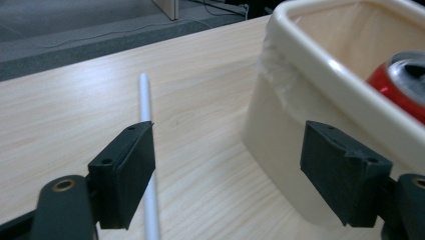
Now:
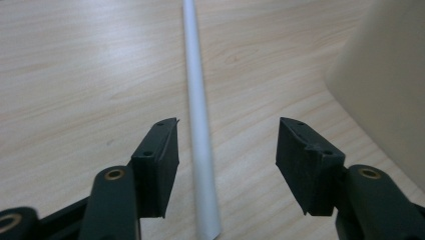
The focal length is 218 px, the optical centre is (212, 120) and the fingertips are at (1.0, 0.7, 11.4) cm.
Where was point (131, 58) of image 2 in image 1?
[100, 128]
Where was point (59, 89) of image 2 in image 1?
[45, 158]
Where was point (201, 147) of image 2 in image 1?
[150, 193]
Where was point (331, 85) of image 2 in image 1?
[244, 137]
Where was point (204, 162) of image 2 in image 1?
[151, 203]
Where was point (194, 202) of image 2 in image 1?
[144, 233]
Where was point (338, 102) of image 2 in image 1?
[248, 150]
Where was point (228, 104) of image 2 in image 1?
[170, 159]
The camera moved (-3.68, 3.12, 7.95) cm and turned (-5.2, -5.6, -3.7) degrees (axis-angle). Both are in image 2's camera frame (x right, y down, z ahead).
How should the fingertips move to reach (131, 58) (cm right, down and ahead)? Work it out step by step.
Same point in image 1: (100, 128)
Lens distortion: small
Corrected for the turn = (100, 128) rotated by (5.2, 5.6, 3.7) degrees = (126, 102)
Shift in y = 102 - 58 = 44 px
Pixels from centre = 102 - 120 = -18 px
Depth = (focal length · move down - pixels from centre · move ahead) / shift = (218 · 3.12 - (-18) · 7.95) / 44 = (680.16 - (-143.1)) / 44 = 823.26 / 44 = 18.7 cm
Right of the camera = (x - centre x) · depth / focal length = (131 - 212) · 18.7 / 218 = -6.9 cm
Down from the camera = (y - centre y) · depth / focal length = (58 - 120) · 18.7 / 218 = -5.3 cm
Offset = (right, down, depth) - fingertips = (-6.9, -5.3, 18.7) - (1.0, 0.7, 11.4) = (-7.9, -6.0, 7.3) cm
Would closing now pinch that exact spot? no
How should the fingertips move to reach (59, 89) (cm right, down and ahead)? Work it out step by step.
Same point in image 1: (45, 158)
Lens distortion: small
Corrected for the turn = (45, 158) rotated by (5.2, 5.6, 3.7) degrees = (77, 127)
Shift in y = 127 - 89 = 38 px
Pixels from centre = 127 - 120 = 7 px
Depth = (focal length · move down - pixels from centre · move ahead) / shift = (218 · 3.12 - 7 · 7.95) / 38 = (680.16 - 55.65) / 38 = 624.51 / 38 = 16.4 cm
Right of the camera = (x - centre x) · depth / focal length = (59 - 212) · 16.4 / 218 = -11.5 cm
Down from the camera = (y - centre y) · depth / focal length = (89 - 120) · 16.4 / 218 = -2.3 cm
Offset = (right, down, depth) - fingertips = (-11.5, -2.3, 16.4) - (1.0, 0.7, 11.4) = (-12.5, -3.0, 5.0) cm
Would closing now pinch that exact spot? no
